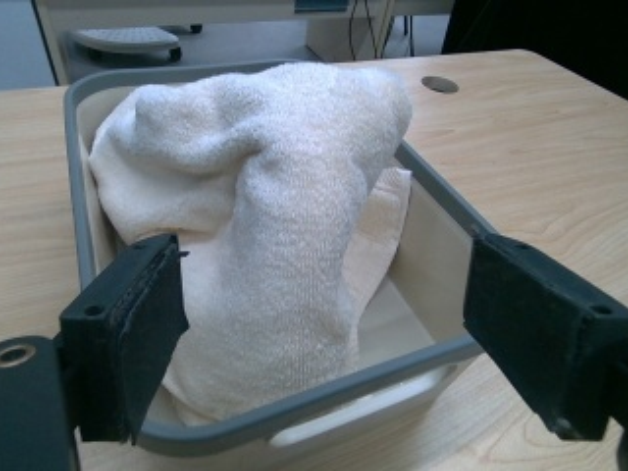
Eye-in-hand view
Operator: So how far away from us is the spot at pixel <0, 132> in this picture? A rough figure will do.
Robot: 37 cm or so.
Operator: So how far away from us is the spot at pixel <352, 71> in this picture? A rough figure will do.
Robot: 19 cm or so.
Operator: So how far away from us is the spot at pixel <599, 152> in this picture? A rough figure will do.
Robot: 50 cm or so.
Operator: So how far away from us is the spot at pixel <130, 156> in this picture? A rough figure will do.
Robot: 22 cm or so.
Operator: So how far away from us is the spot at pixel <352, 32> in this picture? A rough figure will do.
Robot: 176 cm or so.
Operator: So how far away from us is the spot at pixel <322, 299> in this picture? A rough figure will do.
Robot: 17 cm or so.
